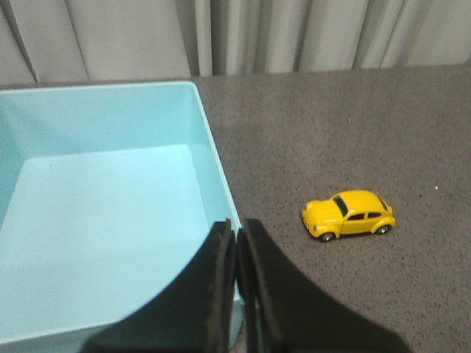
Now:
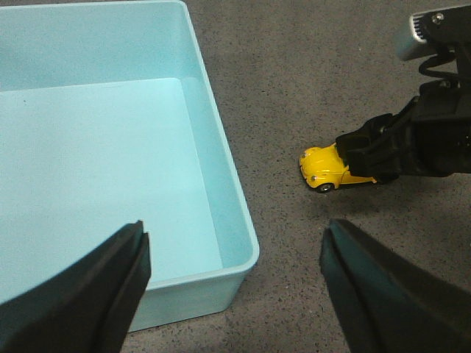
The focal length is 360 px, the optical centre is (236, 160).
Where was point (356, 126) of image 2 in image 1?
[349, 183]
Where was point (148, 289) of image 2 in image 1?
hidden
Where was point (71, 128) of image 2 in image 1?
[91, 188]
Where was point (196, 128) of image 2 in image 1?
[203, 185]
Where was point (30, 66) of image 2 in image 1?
[59, 136]
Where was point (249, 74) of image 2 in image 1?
[250, 141]
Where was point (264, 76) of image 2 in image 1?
[264, 143]
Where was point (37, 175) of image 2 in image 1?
[58, 229]
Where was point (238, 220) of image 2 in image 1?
hidden
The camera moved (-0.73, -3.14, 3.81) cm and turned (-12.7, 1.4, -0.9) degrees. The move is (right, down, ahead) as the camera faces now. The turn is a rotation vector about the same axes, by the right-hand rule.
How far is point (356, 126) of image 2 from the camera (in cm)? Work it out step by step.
In image 1: (349, 183)
Lens distortion: small
Corrected for the turn = (349, 183) rotated by (12.7, -1.4, 0.9) degrees = (341, 105)
Shift in y = 105 - 126 = -21 px
Pixels from centre = 105 - 160 = -55 px
Depth = (focal length * move down - pixels from centre * move ahead) / shift = (360 * (-3.14) - (-55) * 3.81) / (-21) = (-1130.4 - (-209.55)) / (-21) = -920.85 / (-21) = 43.9 cm
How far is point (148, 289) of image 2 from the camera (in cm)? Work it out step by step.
In image 1: hidden, so can't triangulate
Depth ~ 19.8 cm
